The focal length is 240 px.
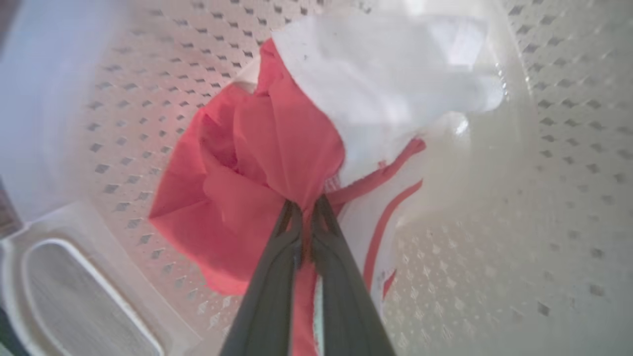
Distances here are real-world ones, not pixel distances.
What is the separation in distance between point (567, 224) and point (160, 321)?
545 mm

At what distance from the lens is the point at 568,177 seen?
0.18m

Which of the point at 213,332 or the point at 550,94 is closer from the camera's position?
the point at 550,94

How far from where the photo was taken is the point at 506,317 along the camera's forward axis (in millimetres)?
237

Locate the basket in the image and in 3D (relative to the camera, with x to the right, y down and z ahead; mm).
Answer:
[568, 149], at (197, -17, 178)

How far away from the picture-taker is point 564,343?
230mm

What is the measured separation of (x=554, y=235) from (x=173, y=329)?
527mm

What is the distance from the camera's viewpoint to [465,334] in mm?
255

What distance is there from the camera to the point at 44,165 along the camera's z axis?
0.33 m

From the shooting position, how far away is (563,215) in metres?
0.20

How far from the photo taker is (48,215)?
0.37 meters

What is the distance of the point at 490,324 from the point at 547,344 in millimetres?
64

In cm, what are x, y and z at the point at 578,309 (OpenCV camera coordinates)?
(25.7, 13.6, 21.7)

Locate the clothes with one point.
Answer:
[237, 163]

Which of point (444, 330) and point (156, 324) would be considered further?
point (156, 324)

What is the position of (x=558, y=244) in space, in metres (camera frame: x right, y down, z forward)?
(0.216, 0.065, 0.203)

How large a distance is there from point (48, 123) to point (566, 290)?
2.029ft

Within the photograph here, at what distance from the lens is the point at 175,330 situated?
39.3 cm

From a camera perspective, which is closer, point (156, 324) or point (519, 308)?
point (519, 308)
